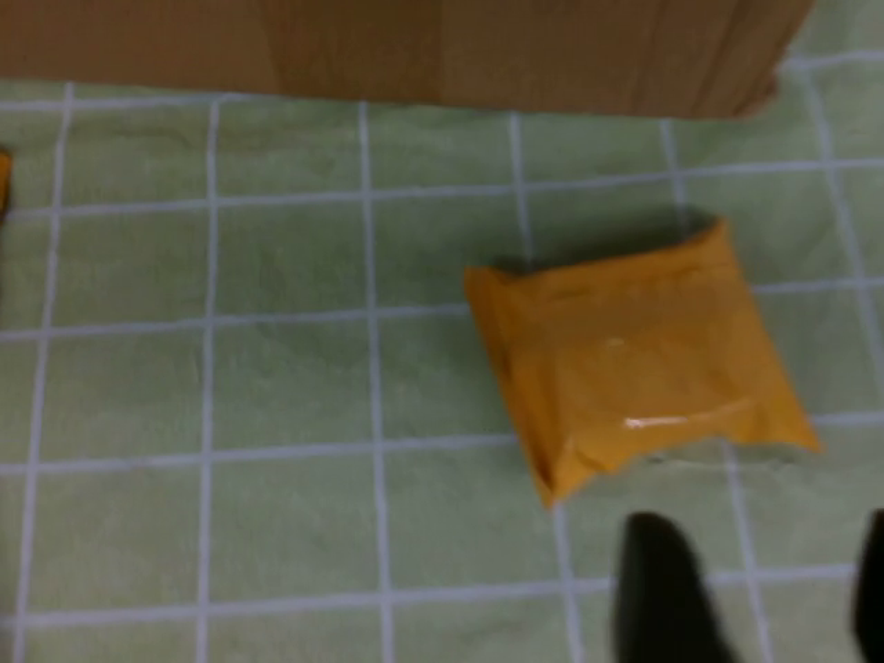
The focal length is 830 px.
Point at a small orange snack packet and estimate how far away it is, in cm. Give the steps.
Pixel: (638, 357)
Endpoints: (504, 398), (763, 323)
Size in pixels = √((763 - 504)² + (398 - 323)²) = 270 px
Real size ≈ 7.2 cm
Depth = focal length × real size / size in pixels = 830 × 7.2 / 270 = 22.1 cm
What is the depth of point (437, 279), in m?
0.251
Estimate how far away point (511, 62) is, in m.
0.246
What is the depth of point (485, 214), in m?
0.259
